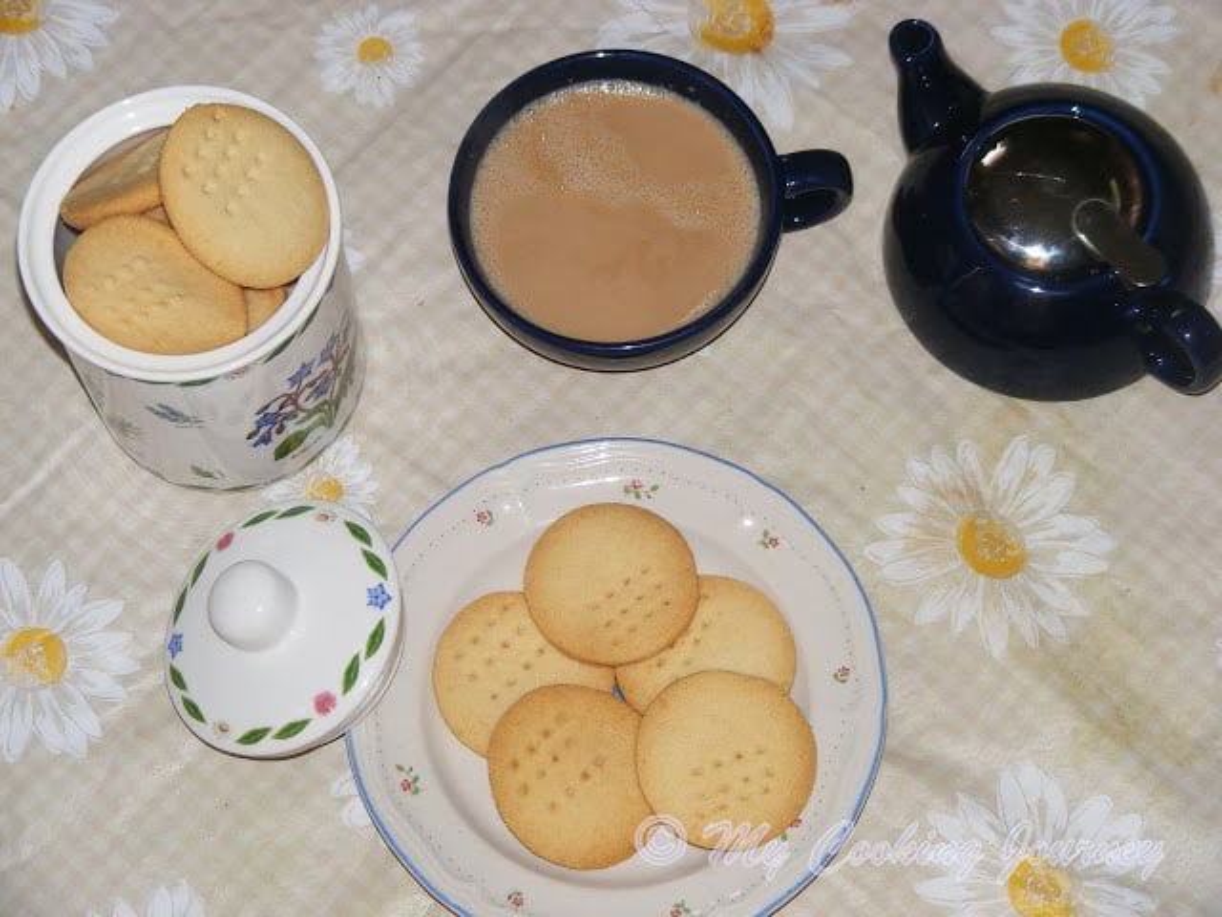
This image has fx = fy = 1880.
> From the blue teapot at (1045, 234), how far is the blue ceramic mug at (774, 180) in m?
Roughly 0.097 m
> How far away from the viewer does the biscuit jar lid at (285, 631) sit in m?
Roughly 0.635 m
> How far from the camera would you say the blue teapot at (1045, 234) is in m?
Roughly 0.646 m
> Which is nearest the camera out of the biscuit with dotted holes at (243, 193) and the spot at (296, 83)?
The biscuit with dotted holes at (243, 193)
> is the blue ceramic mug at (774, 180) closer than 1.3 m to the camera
Yes
